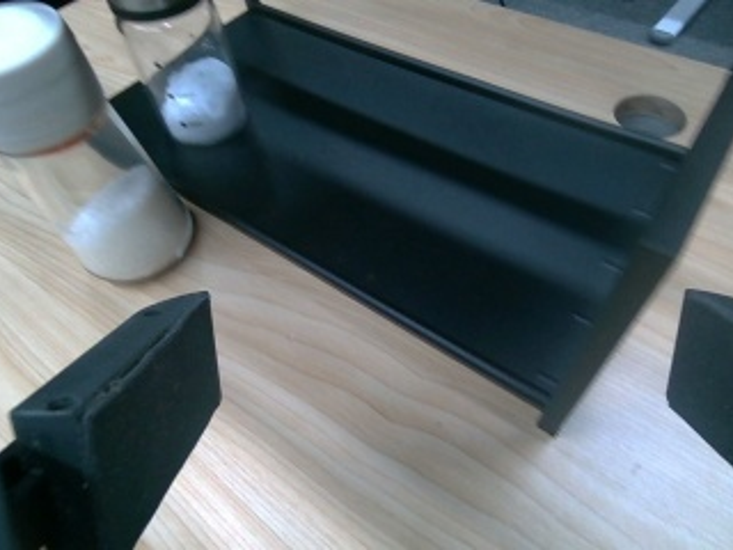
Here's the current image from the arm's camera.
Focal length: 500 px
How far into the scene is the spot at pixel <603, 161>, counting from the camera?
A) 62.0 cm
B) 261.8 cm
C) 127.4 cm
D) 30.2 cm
D
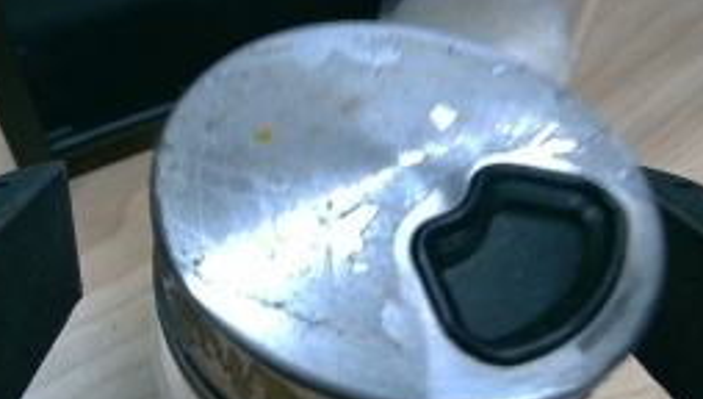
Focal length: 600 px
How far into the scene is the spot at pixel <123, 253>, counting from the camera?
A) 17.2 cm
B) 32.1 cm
A
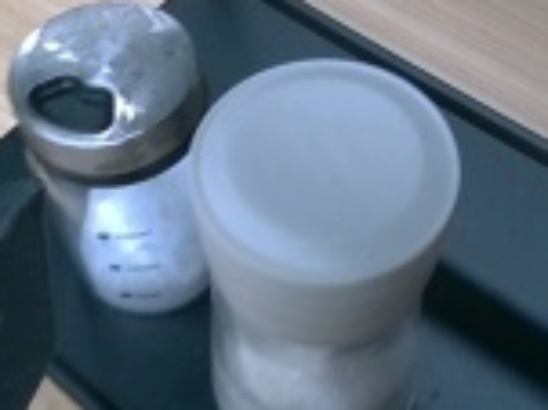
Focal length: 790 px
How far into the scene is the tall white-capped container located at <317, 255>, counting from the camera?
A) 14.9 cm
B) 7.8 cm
A
